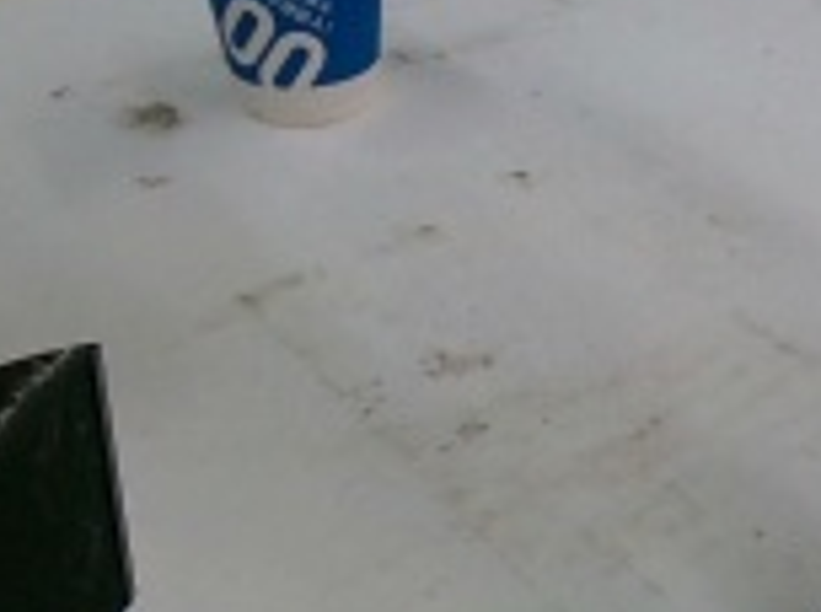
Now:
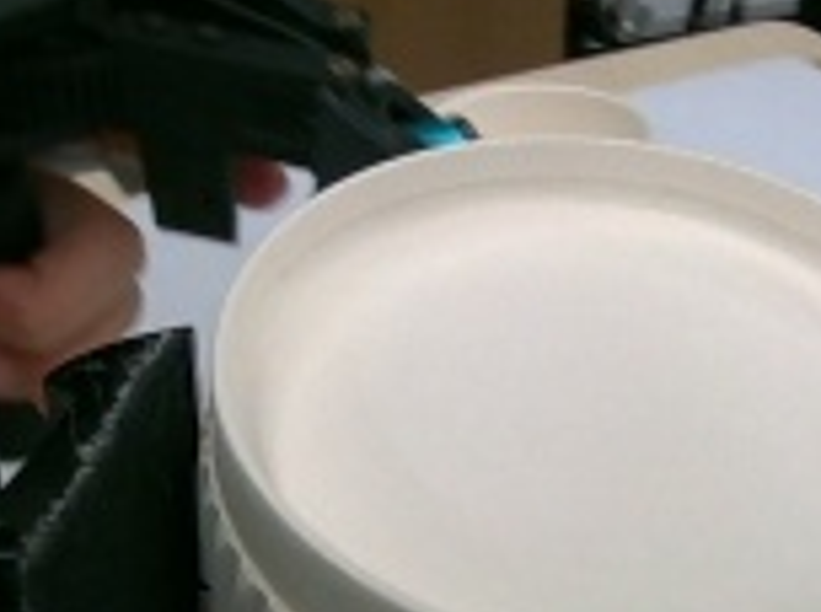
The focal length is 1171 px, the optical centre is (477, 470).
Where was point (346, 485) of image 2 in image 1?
out of view
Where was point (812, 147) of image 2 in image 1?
out of view
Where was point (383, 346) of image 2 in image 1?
out of view
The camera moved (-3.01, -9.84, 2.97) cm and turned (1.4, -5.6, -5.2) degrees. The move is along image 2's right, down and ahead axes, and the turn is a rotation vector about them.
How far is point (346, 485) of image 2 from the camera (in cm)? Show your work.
Match in image 1: out of view, so can't triangulate
Estimated depth ≈ 8.1 cm
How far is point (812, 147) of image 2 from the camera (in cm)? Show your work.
Match in image 1: out of view, so can't triangulate
Estimated depth ≈ 59.8 cm
